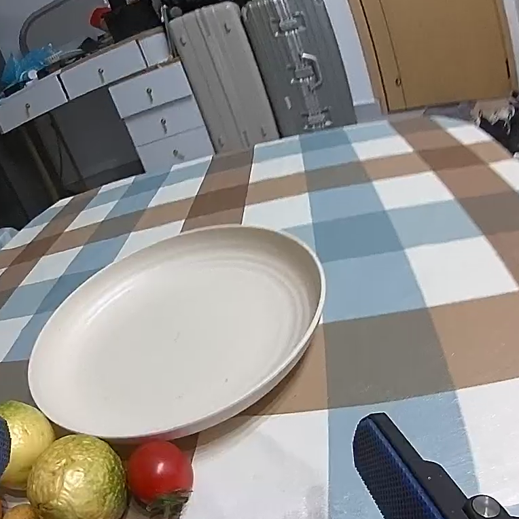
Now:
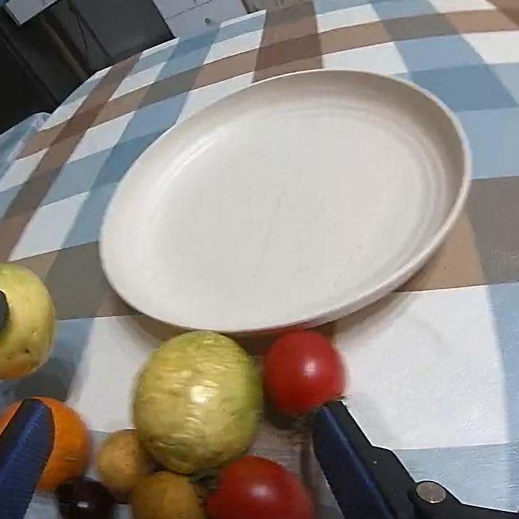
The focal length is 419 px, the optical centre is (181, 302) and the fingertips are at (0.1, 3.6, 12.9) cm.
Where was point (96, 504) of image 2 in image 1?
out of view
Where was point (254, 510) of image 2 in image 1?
out of view
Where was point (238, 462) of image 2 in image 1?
out of view
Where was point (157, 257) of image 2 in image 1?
[71, 379]
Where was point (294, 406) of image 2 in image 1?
[146, 495]
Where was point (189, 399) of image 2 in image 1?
[63, 478]
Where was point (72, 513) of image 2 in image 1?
out of view
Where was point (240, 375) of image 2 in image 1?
[103, 466]
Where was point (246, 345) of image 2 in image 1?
[117, 448]
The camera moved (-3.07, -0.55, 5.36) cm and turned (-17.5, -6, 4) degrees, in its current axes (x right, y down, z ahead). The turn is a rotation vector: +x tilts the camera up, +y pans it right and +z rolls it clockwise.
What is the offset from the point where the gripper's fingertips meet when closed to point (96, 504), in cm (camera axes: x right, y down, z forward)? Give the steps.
Match in image 1: out of view, so can't triangulate
Estimated depth ~ 15.1 cm
Right of the camera ~ -3.4 cm
Down from the camera ~ 8.1 cm
Offset = (right, down, depth) - fingertips = (-3.4, 8.1, 15.1) - (0.1, 3.6, 12.9) = (-3.5, 4.5, 2.2) cm
Between the fingers? no
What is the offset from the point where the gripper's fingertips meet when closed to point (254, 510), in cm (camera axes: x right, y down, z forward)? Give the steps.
Match in image 1: out of view, so can't triangulate
Estimated depth ~ 11.5 cm
Right of the camera ~ 2.2 cm
Down from the camera ~ 6.3 cm
Offset = (right, down, depth) - fingertips = (2.2, 6.3, 11.5) - (0.1, 3.6, 12.9) = (2.1, 2.7, -1.4) cm
Between the fingers? no
